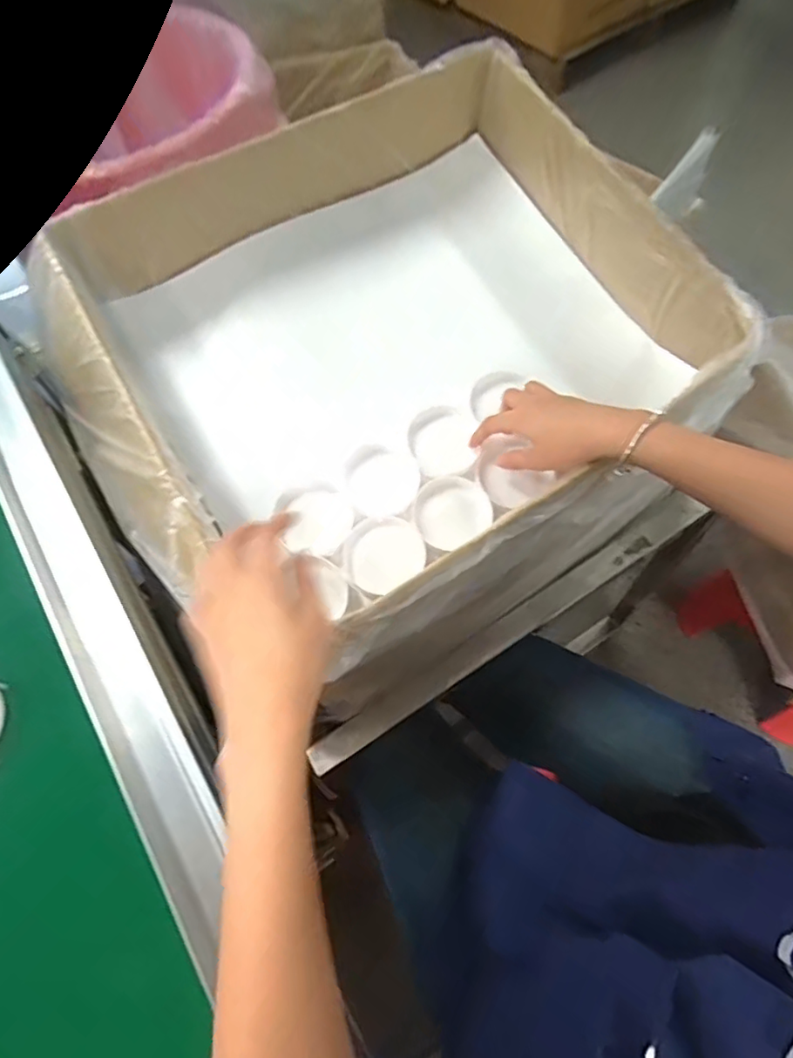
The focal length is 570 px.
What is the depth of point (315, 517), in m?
0.560
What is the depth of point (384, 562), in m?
0.539
